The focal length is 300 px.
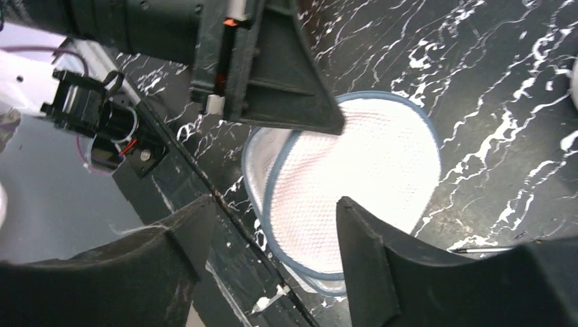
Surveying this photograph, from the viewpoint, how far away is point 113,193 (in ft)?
1.652

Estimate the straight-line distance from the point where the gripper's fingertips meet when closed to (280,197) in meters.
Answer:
0.060

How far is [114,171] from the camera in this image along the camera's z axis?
514 mm

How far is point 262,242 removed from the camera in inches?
15.49

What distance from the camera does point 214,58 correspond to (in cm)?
13.7

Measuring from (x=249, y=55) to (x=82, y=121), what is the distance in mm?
367

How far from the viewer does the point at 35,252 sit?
538 mm

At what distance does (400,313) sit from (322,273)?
6.95 inches

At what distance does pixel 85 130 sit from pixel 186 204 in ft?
0.577

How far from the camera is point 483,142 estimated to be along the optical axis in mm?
333

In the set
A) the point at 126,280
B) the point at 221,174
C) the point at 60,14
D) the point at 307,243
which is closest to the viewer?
the point at 126,280

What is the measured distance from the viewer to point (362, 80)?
15.65 inches

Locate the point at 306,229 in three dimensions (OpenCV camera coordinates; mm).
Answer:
(13, 48, 225)

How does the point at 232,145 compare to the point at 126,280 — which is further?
the point at 232,145

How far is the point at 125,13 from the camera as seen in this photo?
13.4cm

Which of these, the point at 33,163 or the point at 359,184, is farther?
the point at 33,163

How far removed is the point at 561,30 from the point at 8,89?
2.100ft

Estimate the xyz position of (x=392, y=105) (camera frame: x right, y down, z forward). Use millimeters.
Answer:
(71, -43, 205)

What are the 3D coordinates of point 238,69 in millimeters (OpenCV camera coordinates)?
(-26, -49, 150)

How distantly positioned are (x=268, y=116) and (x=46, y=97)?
0.355 metres

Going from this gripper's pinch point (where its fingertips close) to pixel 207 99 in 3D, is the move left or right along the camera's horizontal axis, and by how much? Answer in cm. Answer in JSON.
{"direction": "left", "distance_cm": 3.2}

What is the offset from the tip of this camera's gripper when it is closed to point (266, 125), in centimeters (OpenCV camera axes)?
(-0.6, -4.3, 2.9)

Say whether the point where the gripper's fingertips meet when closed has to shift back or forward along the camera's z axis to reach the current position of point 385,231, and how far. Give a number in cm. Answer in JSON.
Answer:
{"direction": "back", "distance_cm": 5.6}

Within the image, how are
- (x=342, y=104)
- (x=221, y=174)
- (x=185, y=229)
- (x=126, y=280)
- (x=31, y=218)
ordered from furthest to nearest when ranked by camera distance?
1. (x=31, y=218)
2. (x=221, y=174)
3. (x=342, y=104)
4. (x=185, y=229)
5. (x=126, y=280)

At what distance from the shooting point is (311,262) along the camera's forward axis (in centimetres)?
23.0

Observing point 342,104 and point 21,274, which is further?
point 342,104

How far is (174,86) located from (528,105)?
50.5 cm
